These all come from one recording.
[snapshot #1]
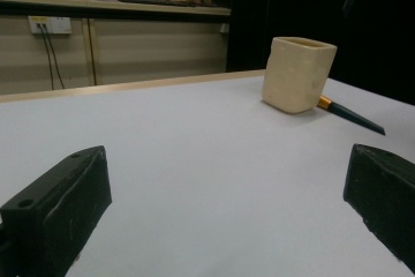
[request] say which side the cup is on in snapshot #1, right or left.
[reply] Right.
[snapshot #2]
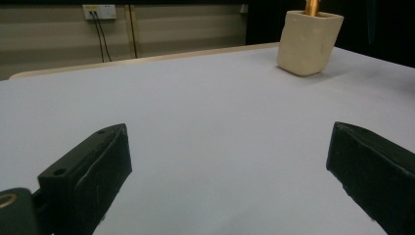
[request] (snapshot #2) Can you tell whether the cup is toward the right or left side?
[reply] Right.
